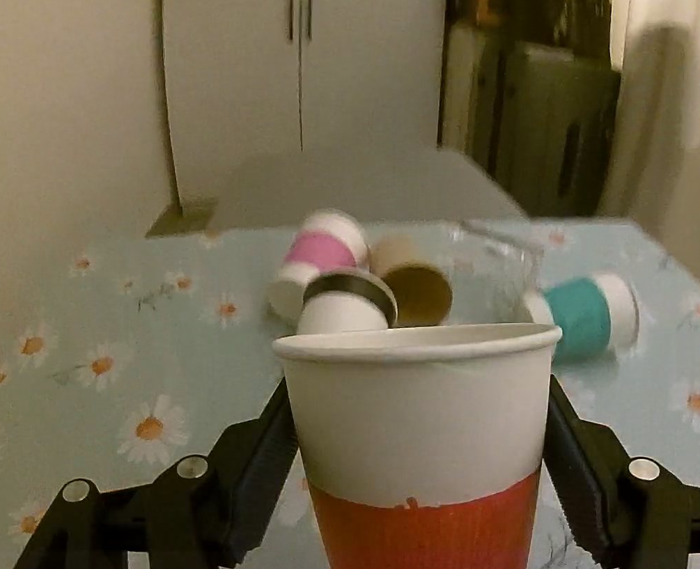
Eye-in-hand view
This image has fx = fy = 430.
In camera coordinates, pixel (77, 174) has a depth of 91.3cm.
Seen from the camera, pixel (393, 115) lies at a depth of 147.8cm.
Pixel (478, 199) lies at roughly 71.0cm from the camera.
